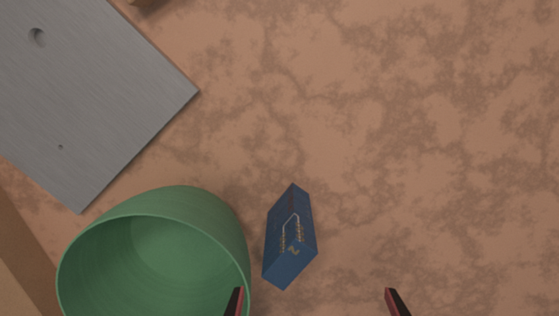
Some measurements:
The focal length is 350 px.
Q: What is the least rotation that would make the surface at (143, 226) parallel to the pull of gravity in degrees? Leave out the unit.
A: 90
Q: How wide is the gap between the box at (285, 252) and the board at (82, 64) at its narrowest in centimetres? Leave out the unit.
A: 10.3
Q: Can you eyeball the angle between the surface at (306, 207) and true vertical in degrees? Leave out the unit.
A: 0
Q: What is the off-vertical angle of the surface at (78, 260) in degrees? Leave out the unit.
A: 6
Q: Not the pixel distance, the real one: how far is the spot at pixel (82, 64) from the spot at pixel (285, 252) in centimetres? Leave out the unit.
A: 19.5
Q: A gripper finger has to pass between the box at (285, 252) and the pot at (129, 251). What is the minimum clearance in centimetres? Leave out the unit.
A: 1.2
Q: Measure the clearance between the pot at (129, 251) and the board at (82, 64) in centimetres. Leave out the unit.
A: 2.4
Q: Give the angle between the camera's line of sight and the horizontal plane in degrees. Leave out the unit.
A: 71
